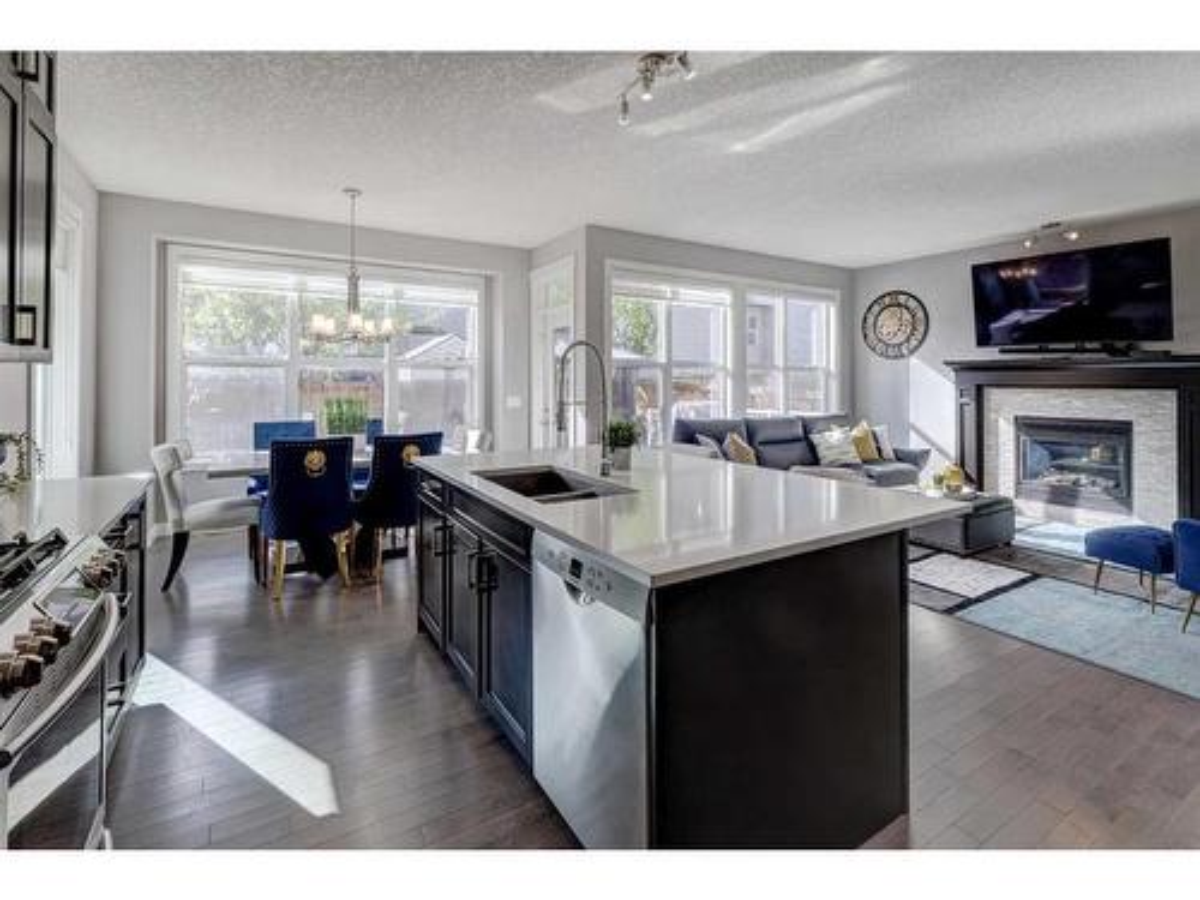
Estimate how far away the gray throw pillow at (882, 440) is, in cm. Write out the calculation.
Edge pixels: (878, 425), (888, 460)
Real size ≈ 38.7 cm
Size in the image = √((888 - 878)² + (460 - 425)²) = 36 px
Focal length ≈ 630 px
Distance from the camera = focal length × real size / size in the image = 630 × 38.7 / 36 = 677.2 cm
